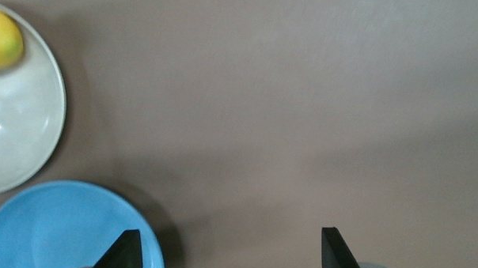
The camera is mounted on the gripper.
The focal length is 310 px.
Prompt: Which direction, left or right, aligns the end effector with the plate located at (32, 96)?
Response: left

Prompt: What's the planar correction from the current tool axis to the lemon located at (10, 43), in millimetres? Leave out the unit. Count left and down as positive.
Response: (221, -120)

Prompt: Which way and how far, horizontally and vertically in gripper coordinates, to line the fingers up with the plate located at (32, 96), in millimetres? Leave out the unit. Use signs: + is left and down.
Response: (219, -68)

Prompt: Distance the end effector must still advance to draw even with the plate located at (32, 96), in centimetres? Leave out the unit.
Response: 16.5

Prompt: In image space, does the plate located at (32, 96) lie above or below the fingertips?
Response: above

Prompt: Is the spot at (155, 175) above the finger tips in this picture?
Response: yes

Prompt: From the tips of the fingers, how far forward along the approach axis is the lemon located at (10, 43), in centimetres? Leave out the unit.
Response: 14.5

